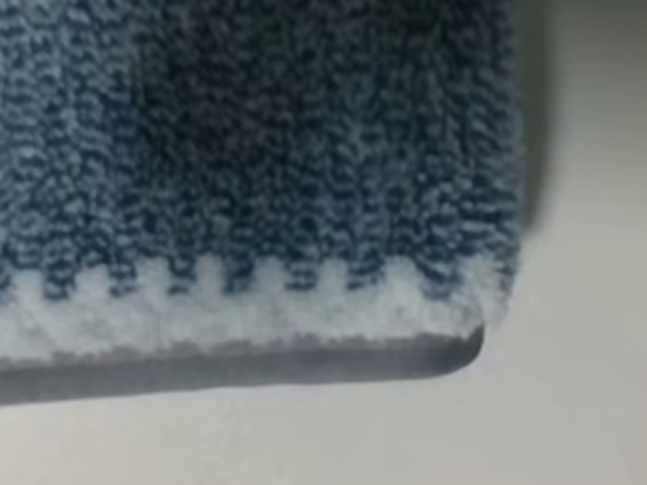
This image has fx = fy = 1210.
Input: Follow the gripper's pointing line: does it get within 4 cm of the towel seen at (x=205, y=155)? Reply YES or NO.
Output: YES
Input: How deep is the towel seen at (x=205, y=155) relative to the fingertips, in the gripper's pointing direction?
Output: 3.7 cm
